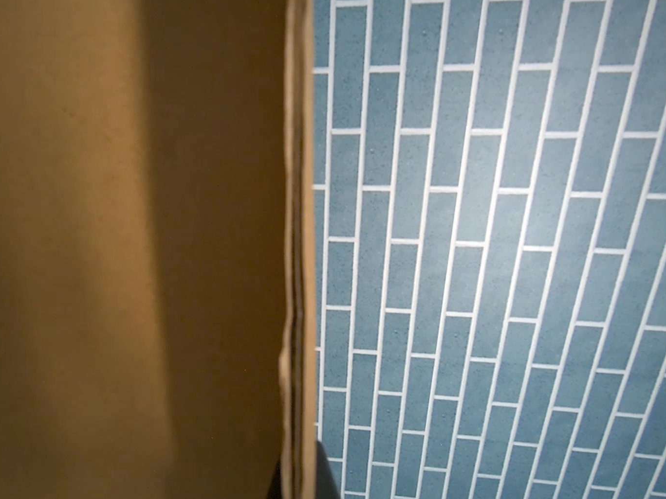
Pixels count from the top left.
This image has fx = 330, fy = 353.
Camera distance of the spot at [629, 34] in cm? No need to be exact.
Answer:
40 cm
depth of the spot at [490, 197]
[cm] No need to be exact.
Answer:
43 cm
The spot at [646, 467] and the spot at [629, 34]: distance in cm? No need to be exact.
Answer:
55 cm
